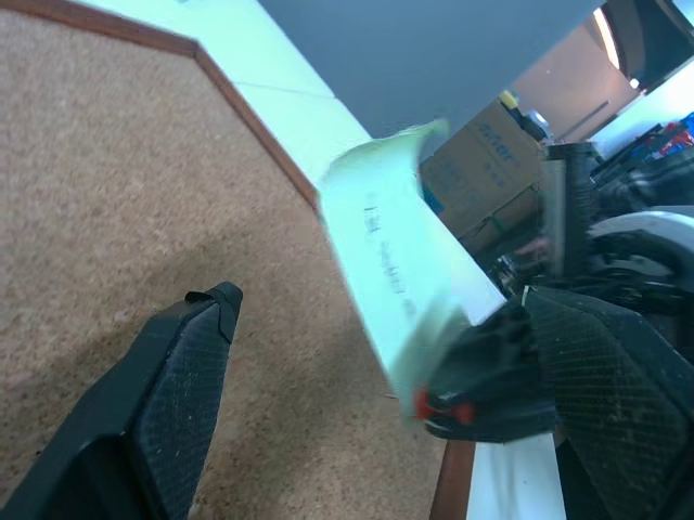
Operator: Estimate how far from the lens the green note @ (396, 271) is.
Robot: 11.7 cm
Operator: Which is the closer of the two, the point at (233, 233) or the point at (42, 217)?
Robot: the point at (42, 217)
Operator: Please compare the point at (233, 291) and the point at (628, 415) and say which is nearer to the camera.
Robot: the point at (628, 415)
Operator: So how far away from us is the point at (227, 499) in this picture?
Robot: 11.3 cm
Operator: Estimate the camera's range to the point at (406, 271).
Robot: 12.1 cm
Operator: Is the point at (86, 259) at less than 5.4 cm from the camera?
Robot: nope
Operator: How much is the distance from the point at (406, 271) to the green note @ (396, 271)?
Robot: 0.5 cm
